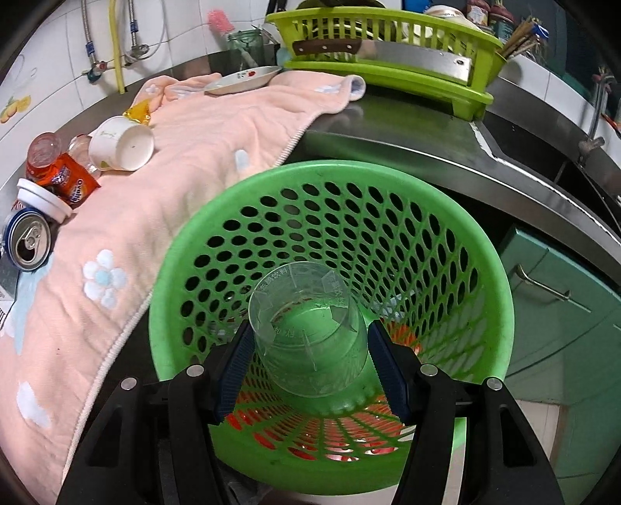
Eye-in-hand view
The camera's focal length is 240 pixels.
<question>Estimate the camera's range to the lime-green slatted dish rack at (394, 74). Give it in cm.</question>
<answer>28 cm</answer>
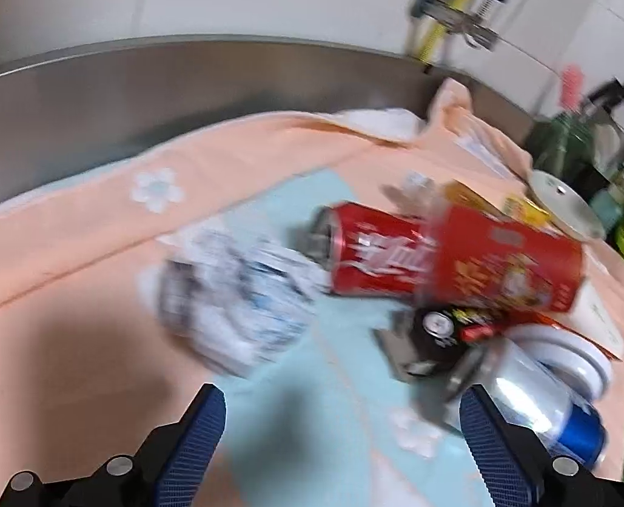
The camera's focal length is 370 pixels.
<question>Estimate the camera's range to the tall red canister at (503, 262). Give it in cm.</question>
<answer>22 cm</answer>
